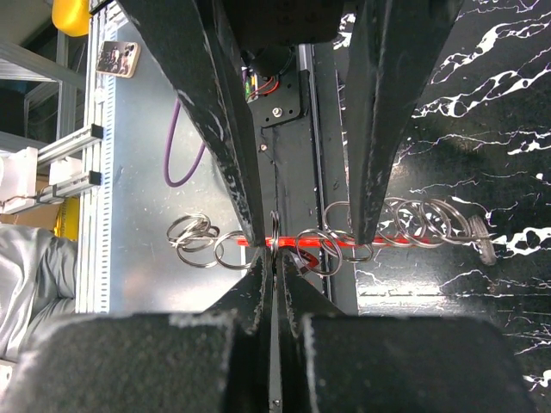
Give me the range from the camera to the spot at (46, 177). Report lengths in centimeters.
89.7cm

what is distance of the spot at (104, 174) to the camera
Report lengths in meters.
0.723m

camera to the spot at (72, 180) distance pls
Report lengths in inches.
29.4in

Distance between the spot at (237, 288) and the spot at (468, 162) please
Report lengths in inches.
13.7in

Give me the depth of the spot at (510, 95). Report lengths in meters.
0.345m

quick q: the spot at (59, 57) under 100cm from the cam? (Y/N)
N

